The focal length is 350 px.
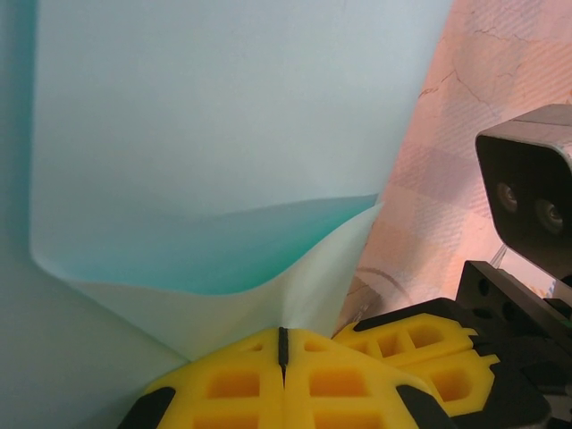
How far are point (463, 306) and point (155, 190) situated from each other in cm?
14.0

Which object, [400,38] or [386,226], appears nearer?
[400,38]

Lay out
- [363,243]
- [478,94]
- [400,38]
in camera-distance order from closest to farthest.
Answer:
[400,38] → [363,243] → [478,94]

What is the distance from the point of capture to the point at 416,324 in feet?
0.392

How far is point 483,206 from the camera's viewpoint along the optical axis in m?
0.260

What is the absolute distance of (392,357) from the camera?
4.27 inches

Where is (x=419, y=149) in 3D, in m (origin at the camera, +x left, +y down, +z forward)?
(-0.048, -0.023, 0.121)

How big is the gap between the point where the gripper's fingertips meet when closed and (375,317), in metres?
0.051

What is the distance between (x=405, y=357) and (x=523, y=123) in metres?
0.076

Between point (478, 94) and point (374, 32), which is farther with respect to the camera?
point (478, 94)

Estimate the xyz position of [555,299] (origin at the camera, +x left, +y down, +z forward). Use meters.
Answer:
(-0.094, 0.029, 0.119)

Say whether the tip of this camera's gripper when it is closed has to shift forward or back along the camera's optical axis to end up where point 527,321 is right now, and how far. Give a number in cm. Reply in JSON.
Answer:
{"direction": "forward", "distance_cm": 1.8}

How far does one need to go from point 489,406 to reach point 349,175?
0.066 meters

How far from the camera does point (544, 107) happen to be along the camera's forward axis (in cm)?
10.4

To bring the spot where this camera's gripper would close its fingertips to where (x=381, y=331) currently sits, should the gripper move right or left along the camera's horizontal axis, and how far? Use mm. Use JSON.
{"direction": "right", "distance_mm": 34}

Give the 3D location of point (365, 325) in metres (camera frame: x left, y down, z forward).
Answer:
(-0.031, 0.040, 0.127)

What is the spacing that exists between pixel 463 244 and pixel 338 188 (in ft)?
0.676

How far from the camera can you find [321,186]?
8.3 centimetres

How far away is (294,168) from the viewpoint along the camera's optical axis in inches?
2.87

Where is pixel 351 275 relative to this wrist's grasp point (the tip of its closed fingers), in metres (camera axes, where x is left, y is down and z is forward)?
(-0.022, -0.016, 0.020)

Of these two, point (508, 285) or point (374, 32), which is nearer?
point (374, 32)

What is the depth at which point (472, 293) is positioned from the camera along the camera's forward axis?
5.53 inches

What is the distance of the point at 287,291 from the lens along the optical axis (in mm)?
89

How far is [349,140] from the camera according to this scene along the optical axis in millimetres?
84

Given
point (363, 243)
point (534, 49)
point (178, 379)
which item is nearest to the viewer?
point (178, 379)
